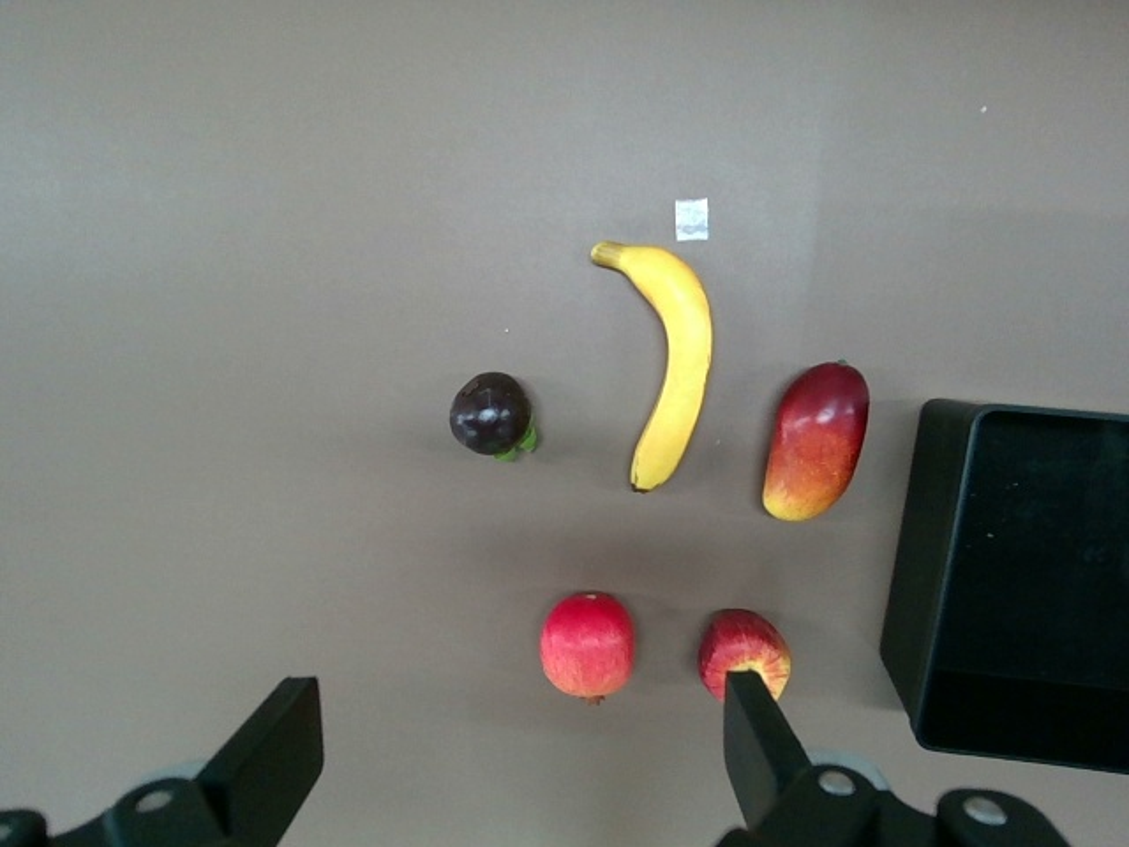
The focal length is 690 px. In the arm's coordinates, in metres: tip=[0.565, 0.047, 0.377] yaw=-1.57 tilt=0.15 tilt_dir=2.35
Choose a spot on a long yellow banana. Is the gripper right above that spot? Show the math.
Long yellow banana: pixel (660, 274)
Going straight down, the gripper lands at: (608, 416)
Offset right in the picture: about 0.040 m
Offset up in the picture: about 0.109 m
Picture right, in the arm's axes = (cos(yaw), sin(yaw)) = (cos(-1.57), sin(-1.57)) = (0.001, -1.000)
Picture up, in the arm's axes = (-sin(yaw), cos(yaw)) = (1.000, 0.001)
Move = offset right * picture right + offset up * picture up = 0.040 * (0.001, -1.000) + 0.109 * (1.000, 0.001) = (0.109, -0.040) m
Goal = tip + move = (0.565, 0.047) + (0.109, -0.040) = (0.674, 0.007) m
Distance to move = sqrt(0.109^2 + (-0.040)^2) = 0.116 m
Lined up (within 0.02 m)? 0.116 >= 0.02, so no
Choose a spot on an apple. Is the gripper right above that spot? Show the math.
Apple: pixel (738, 639)
Going straight down, the gripper lands at: (608, 416)
Offset right in the picture: about 0.099 m
Offset up in the picture: about -0.163 m
Picture right, in the arm's axes = (cos(yaw), sin(yaw)) = (cos(-1.57), sin(-1.57)) = (0.001, -1.000)
Picture up, in the arm's axes = (-sin(yaw), cos(yaw)) = (1.000, 0.001)
Move = offset right * picture right + offset up * picture up = 0.099 * (0.001, -1.000) + (-0.163) * (1.000, 0.001) = (-0.163, -0.099) m
Goal = tip + move = (0.565, 0.047) + (-0.163, -0.099) = (0.402, -0.052) m
Distance to move = sqrt((-0.163)^2 + (-0.099)^2) = 0.191 m
Lined up (within 0.02 m)? 0.191 >= 0.02, so no
